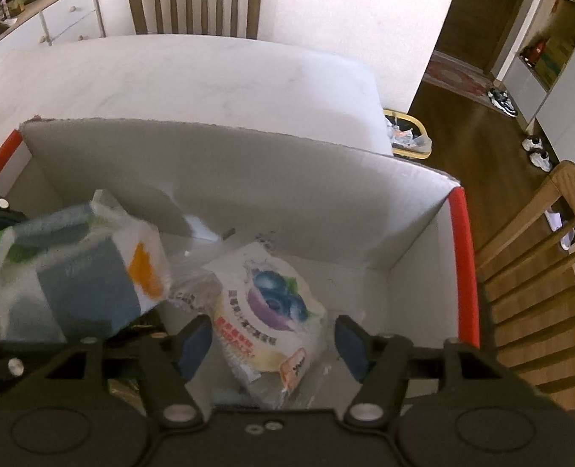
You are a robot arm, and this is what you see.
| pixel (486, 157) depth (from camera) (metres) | 1.462 |
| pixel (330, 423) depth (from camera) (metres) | 0.054 |
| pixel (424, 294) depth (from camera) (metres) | 0.164 |
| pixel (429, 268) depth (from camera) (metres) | 0.164 |
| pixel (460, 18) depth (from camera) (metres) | 1.629 |
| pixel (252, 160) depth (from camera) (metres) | 0.158 |
